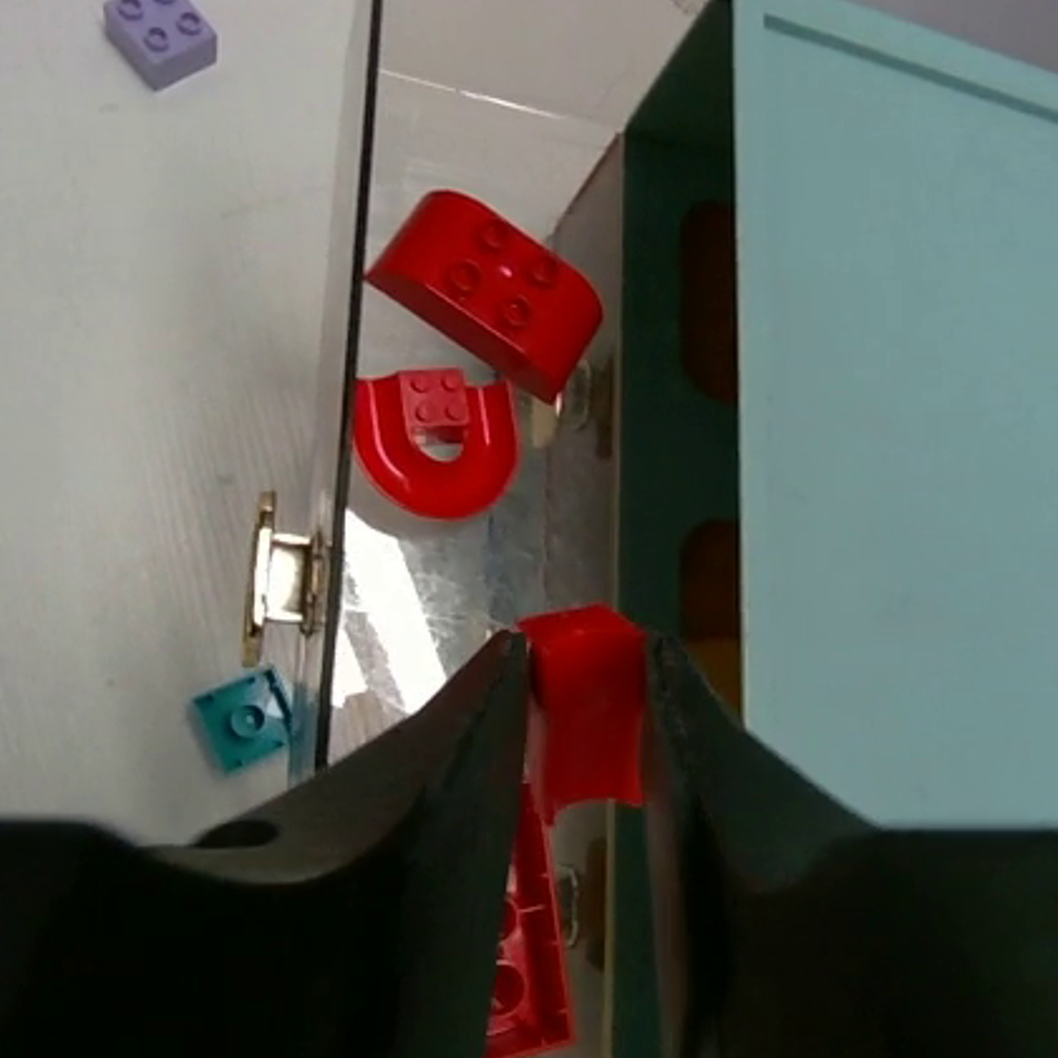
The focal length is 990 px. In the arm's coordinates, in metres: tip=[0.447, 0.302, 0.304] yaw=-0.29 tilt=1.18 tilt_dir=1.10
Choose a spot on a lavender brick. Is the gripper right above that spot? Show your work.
Lavender brick: pixel (159, 28)
Going straight down, the gripper lands at: (586, 655)
Error right in the picture ≈ -0.097 m
Error up in the picture ≈ 0.287 m
Picture right, in the arm's axes = (cos(yaw), sin(yaw)) = (cos(-0.29), sin(-0.29)) = (0.958, -0.286)
Picture up, in the arm's axes = (-sin(yaw), cos(yaw)) = (0.286, 0.958)
Move = error right * picture right + error up * picture up = -0.097 * (0.958, -0.286) + 0.287 * (0.286, 0.958) = (-0.011, 0.303) m
New position = tip + move = (0.447, 0.302) + (-0.011, 0.303) = (0.436, 0.605) m
Distance to move = sqrt((-0.011)^2 + 0.303^2) = 0.303 m
Lined up (within 0.02 m)? 0.303 >= 0.02, so no
